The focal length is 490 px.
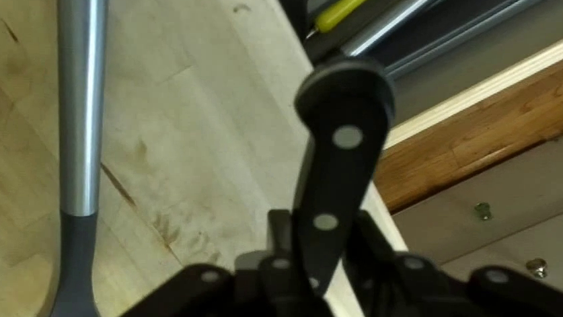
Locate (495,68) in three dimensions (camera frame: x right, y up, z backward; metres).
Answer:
(0.143, 0.060, -0.358)

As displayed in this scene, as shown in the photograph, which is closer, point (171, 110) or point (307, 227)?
point (307, 227)

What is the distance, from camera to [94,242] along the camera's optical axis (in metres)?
0.251

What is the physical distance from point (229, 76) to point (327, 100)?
0.403ft

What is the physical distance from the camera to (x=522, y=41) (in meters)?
0.371

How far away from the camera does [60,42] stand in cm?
21.3

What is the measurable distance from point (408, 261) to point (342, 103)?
4.4 cm

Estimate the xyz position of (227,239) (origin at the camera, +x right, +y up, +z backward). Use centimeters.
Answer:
(-3.1, -4.6, -27.5)

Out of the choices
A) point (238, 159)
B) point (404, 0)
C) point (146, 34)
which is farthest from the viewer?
point (404, 0)

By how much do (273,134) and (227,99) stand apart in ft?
0.097

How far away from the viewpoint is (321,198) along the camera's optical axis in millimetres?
146

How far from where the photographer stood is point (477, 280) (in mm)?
124

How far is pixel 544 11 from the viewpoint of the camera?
385 mm

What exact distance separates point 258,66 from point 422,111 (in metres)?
0.161

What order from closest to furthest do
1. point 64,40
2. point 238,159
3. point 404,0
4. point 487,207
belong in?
1. point 64,40
2. point 238,159
3. point 404,0
4. point 487,207

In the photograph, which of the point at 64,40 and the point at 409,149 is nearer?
the point at 64,40

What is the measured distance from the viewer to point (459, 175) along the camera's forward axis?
1.223m

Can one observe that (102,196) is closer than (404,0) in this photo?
Yes

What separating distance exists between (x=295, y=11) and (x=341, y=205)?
268 millimetres

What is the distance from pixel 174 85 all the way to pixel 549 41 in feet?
0.838

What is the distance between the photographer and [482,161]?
1210 mm

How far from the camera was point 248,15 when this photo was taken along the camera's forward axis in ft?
0.758

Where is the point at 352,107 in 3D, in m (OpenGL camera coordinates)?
(0.017, 0.013, -0.126)
